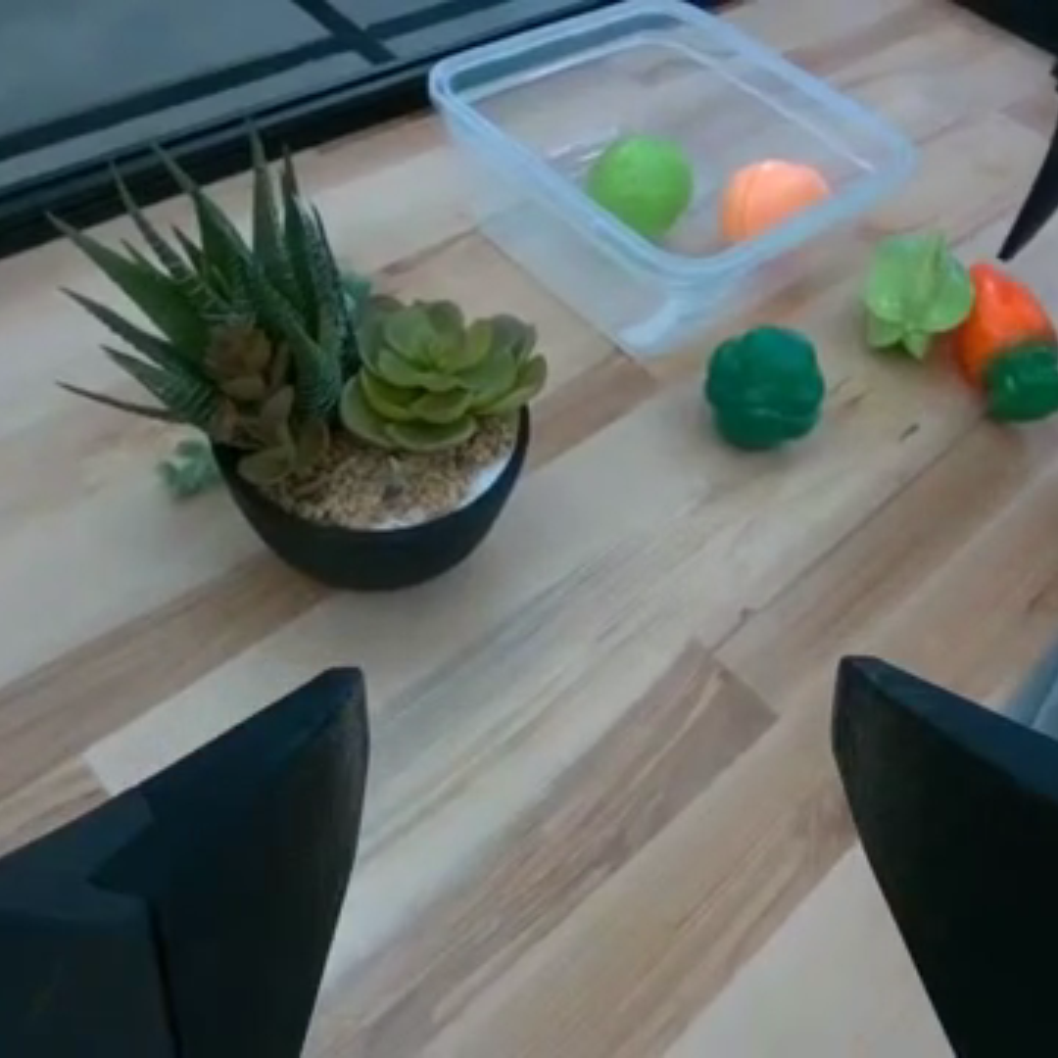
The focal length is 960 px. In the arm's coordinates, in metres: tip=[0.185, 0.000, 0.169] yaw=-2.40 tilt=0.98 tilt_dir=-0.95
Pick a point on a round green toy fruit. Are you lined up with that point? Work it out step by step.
Round green toy fruit: at (765, 386)
Spot straight below the gripper: (432, 1002)
Error right in the picture ≈ 0.115 m
Error up in the picture ≈ 0.215 m
Picture right, in the arm's axes = (cos(yaw), sin(yaw)) = (cos(-2.40), sin(-2.40)) = (-0.737, -0.675)
Picture up, in the arm's axes = (-sin(yaw), cos(yaw)) = (0.675, -0.737)
Move = error right · picture right + error up · picture up = 0.115 · (-0.737, -0.675) + 0.215 · (0.675, -0.737) = (0.060, -0.236) m
Target = tip + move = (0.185, 0.000) + (0.060, -0.236) = (0.245, -0.236) m
Distance to move = √(0.060² + (-0.236)²) = 0.244 m
Lined up (within 0.02 m)? 0.244 ≥ 0.02, so no
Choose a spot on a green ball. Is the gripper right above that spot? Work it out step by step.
Green ball: at (639, 180)
Spot straight below the gripper: (432, 1002)
Error right in the picture ≈ 0.075 m
Error up in the picture ≈ 0.338 m
Picture right, in the arm's axes = (cos(yaw), sin(yaw)) = (cos(-2.40), sin(-2.40)) = (-0.737, -0.675)
Picture up, in the arm's axes = (-sin(yaw), cos(yaw)) = (0.675, -0.737)
Move = error right · picture right + error up · picture up = 0.075 · (-0.737, -0.675) + 0.338 · (0.675, -0.737) = (0.173, -0.300) m
Target = tip + move = (0.185, 0.000) + (0.173, -0.300) = (0.358, -0.300) m
Distance to move = √(0.173² + (-0.300)²) = 0.346 m
Lined up (within 0.02 m)? 0.346 ≥ 0.02, so no
